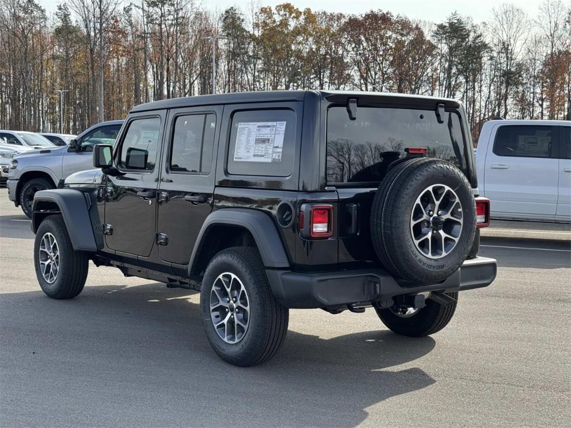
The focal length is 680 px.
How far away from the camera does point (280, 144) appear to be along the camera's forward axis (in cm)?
457

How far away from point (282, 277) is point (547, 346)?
2.42m

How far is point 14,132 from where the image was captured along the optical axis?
24.2 metres

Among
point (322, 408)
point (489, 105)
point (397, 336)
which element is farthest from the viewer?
point (489, 105)

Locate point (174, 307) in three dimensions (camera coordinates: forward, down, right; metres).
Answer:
(6.60, 0.91, -1.08)

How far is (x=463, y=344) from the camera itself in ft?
17.7

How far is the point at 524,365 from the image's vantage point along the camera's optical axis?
4.86 metres

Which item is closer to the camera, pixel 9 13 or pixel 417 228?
pixel 417 228

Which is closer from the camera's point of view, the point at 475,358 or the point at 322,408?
the point at 322,408

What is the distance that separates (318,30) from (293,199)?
5281 centimetres

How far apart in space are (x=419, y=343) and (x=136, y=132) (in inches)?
119

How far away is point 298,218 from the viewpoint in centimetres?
430

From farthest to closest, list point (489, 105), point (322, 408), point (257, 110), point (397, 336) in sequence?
point (489, 105)
point (397, 336)
point (257, 110)
point (322, 408)

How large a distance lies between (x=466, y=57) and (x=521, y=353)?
161 ft

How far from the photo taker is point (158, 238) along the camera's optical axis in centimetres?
552

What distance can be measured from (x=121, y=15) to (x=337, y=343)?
56591mm

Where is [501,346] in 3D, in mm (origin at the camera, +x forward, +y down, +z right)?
(5352, 1042, 1696)

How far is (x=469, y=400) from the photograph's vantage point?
415 centimetres

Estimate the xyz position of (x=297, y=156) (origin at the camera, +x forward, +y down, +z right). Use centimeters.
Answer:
(440, -37, 8)

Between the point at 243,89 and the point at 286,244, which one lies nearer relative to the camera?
the point at 286,244

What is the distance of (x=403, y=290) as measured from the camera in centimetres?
447

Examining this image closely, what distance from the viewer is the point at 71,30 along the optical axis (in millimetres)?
63656

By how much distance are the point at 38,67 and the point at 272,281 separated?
70130mm
